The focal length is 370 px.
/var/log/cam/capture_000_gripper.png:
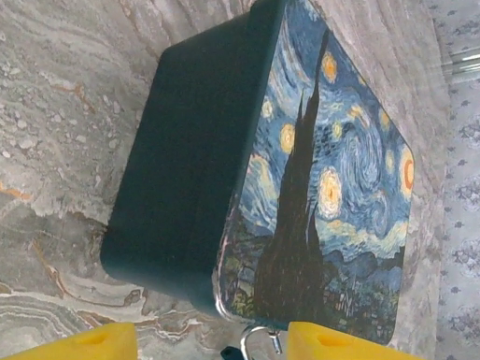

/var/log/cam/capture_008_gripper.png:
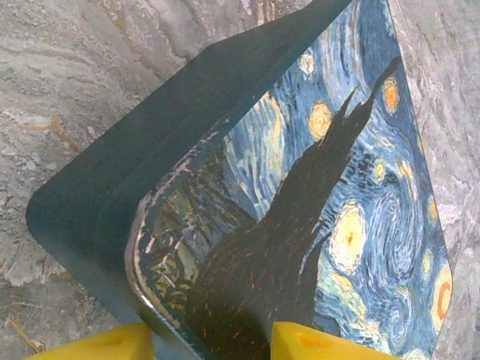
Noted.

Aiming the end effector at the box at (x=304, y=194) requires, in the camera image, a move up.
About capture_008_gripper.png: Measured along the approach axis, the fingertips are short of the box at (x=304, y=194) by 25 millimetres.
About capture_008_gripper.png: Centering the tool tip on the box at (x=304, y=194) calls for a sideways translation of 26 millimetres to the right.
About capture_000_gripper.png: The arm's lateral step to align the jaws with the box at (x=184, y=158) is 11 millimetres to the left.
